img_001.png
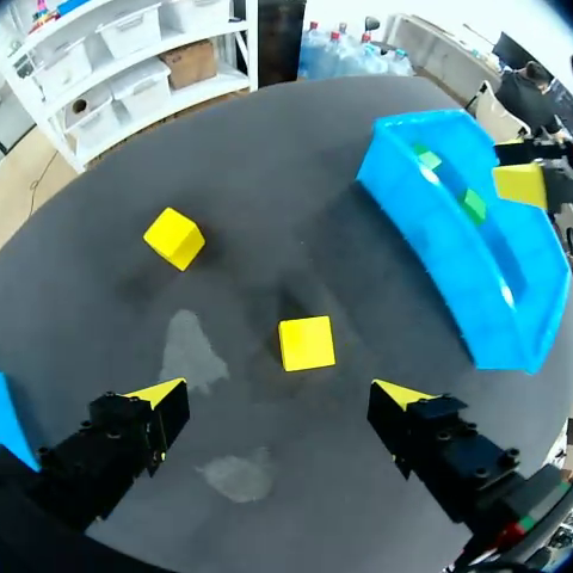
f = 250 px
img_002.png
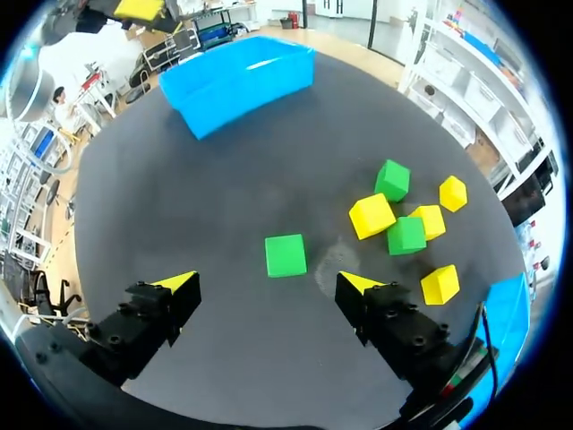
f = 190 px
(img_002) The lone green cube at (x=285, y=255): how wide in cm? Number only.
2.8

